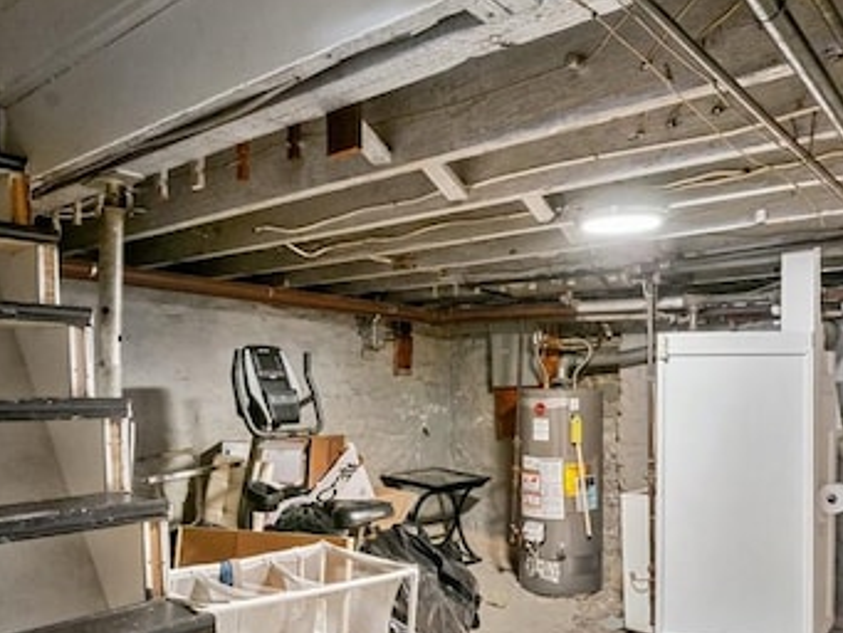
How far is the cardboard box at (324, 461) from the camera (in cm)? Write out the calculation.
Edges: (345, 435), (307, 484)
True span ~ 38.6 cm
Apparent span = sqrt((345 - 307)**2 + (484 - 435)**2) = 62 px
Focal length ~ 750 px
Depth = focal length * true span / apparent span = 750 * 38.6 / 62 = 466.9 cm
